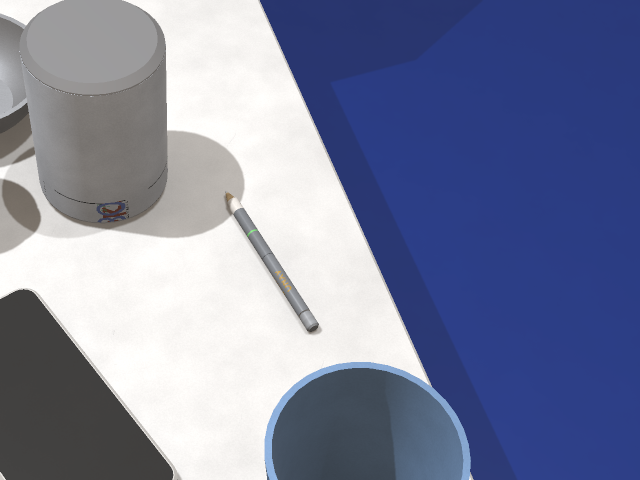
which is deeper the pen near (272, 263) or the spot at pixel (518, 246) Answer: spot at pixel (518, 246)
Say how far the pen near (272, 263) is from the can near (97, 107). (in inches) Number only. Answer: 5.2
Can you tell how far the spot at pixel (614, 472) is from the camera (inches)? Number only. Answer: 50.6
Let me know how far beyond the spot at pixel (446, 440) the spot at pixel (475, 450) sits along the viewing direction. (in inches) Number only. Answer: 32.4
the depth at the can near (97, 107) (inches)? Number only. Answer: 21.9
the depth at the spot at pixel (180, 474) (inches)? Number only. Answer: 21.4
